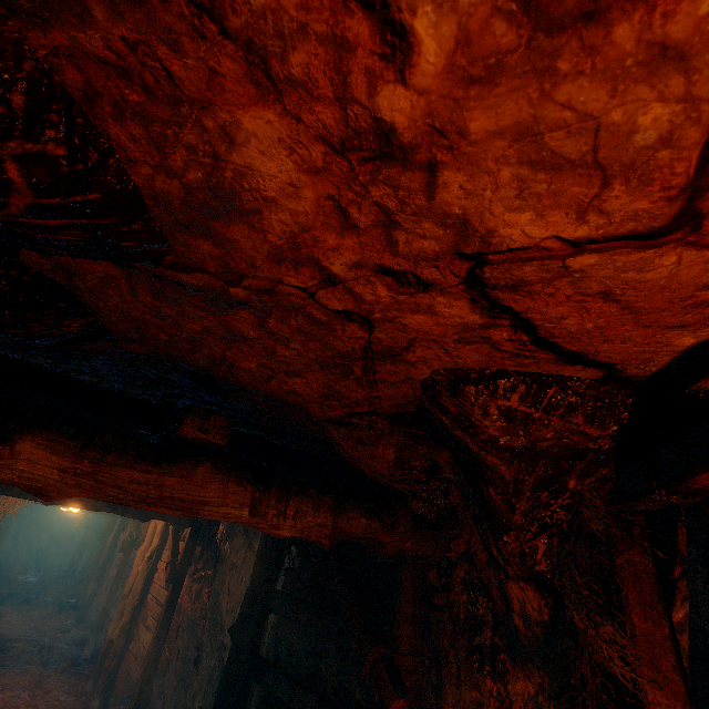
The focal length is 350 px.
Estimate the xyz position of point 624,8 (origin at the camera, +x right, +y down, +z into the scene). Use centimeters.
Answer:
(44, -56, 58)

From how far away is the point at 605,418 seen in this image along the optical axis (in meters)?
1.91

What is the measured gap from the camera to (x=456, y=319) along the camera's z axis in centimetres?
151

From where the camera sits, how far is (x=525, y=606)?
2.33m

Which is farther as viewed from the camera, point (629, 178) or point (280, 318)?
point (280, 318)

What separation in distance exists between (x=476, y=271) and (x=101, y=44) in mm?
1205

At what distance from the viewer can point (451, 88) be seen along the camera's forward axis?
753mm

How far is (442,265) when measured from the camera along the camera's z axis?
49.9 inches

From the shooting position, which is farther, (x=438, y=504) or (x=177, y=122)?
(x=438, y=504)

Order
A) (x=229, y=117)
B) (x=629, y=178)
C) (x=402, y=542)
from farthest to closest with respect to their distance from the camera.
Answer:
(x=402, y=542) → (x=229, y=117) → (x=629, y=178)

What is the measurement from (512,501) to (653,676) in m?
0.94

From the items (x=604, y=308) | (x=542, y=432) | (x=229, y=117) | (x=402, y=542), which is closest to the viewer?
(x=229, y=117)

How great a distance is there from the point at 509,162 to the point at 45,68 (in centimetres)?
121

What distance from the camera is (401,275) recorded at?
1376 mm

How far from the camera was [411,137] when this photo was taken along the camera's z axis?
883 millimetres

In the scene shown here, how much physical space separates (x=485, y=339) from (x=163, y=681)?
10808 mm

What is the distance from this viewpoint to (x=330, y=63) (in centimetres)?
79

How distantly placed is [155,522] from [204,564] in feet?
10.9

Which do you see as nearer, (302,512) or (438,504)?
(302,512)

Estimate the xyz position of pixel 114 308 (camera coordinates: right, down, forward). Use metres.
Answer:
(-1.23, -0.24, 1.81)

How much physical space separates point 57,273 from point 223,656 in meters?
6.26

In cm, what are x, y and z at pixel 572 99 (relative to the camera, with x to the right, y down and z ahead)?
(43, -50, 70)

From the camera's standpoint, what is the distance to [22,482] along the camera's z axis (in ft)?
5.22
